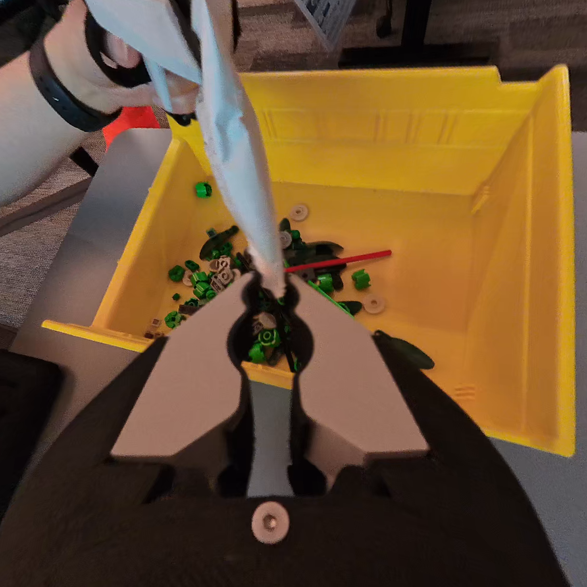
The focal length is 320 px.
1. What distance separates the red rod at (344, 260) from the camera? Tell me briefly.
Seen from the camera, the red rod at (344, 260) lies at a depth of 27.2 centimeters.
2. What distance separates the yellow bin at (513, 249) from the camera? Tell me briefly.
Seen from the camera, the yellow bin at (513, 249) lies at a depth of 20.4 centimeters.
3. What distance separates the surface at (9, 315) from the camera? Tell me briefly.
Seen from the camera, the surface at (9, 315) lies at a depth of 119.5 centimeters.
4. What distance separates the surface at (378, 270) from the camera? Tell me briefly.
Seen from the camera, the surface at (378, 270) lies at a depth of 27.7 centimeters.
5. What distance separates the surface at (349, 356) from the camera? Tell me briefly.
Seen from the camera, the surface at (349, 356) lies at a depth of 8.8 centimeters.
